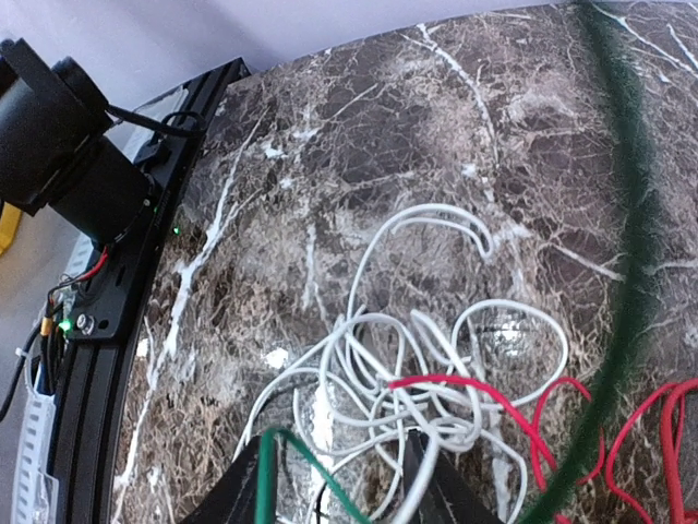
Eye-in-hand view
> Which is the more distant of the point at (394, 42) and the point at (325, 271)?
point at (394, 42)
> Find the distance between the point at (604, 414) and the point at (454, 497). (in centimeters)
7.9
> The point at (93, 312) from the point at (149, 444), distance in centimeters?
10.5
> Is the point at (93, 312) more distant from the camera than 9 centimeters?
Yep
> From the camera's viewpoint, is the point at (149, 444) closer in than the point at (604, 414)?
Nope
